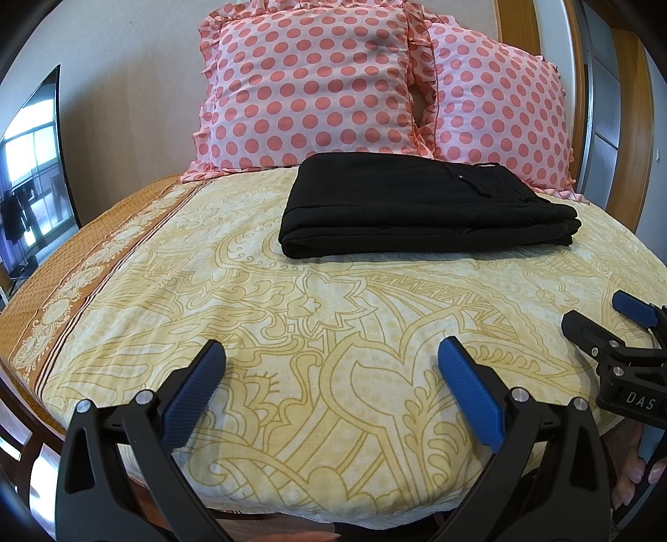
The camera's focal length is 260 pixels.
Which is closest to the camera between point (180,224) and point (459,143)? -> Point (180,224)
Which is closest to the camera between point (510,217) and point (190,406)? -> Point (190,406)
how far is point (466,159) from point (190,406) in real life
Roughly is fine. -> 54 cm
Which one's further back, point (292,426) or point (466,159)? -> Point (466,159)
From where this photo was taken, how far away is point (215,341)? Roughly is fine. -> 10 cm
